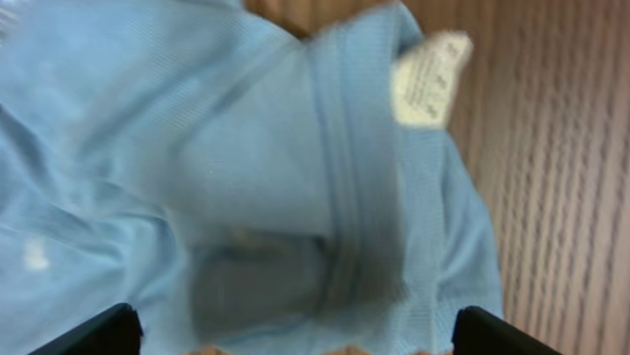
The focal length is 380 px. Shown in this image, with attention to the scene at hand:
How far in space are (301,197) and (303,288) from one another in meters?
0.034

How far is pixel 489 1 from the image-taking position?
11.7 centimetres

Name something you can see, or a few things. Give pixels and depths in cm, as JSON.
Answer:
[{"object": "white label", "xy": [428, 79], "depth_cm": 11.6}]

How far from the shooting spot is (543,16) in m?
0.117

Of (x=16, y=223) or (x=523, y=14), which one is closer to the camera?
(x=523, y=14)

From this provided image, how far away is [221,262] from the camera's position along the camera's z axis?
0.135 meters

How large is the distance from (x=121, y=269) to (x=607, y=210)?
0.569 ft

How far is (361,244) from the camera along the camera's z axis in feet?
0.422

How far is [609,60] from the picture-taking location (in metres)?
0.118

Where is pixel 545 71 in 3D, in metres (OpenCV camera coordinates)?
(0.071, -0.033, 0.120)

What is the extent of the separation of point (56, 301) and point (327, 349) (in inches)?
4.54

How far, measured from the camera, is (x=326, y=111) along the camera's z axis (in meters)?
0.121

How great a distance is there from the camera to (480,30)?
0.119 metres

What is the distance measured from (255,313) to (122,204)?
2.43 inches

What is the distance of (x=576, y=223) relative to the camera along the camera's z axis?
128 millimetres

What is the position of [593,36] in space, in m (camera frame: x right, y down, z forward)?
(0.083, -0.042, 0.117)

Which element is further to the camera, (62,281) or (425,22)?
(62,281)
